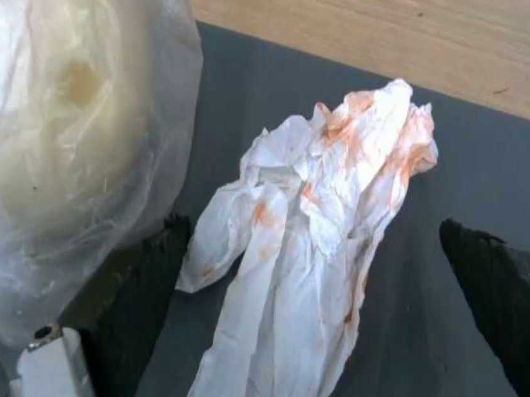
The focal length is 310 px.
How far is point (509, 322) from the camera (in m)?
0.089
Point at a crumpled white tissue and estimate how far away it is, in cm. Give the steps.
Location: (310, 252)
Opposite edges: (204, 210), (365, 281)
Apparent size = √((365 - 204)² + (281 - 210)²) = 176 px
Actual size ≈ 6.3 cm
Distance = focal length · actual size / apparent size = 310 · 6.3 / 176 = 11.1 cm
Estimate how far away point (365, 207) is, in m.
0.119
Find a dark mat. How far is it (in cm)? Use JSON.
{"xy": [494, 183], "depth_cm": 16.1}
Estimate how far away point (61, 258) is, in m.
0.078
